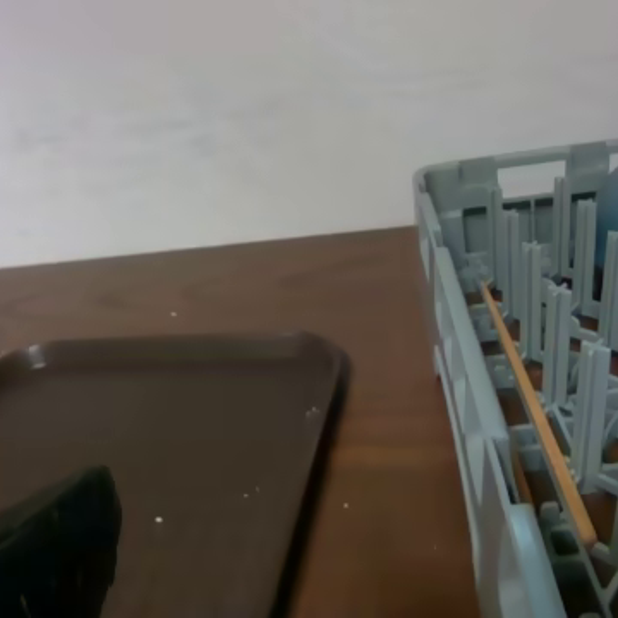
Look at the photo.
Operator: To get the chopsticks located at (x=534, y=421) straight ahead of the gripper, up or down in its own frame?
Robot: down
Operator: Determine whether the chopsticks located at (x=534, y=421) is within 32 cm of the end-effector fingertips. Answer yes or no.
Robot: yes
